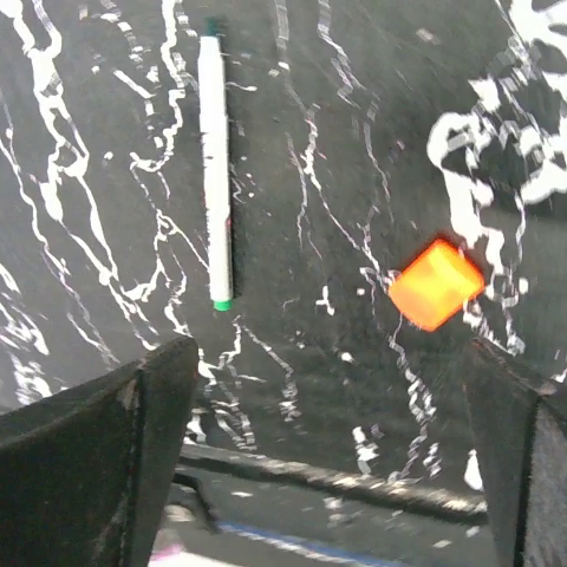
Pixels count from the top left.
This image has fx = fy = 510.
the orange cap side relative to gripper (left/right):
right
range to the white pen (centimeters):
22
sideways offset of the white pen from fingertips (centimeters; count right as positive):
-5
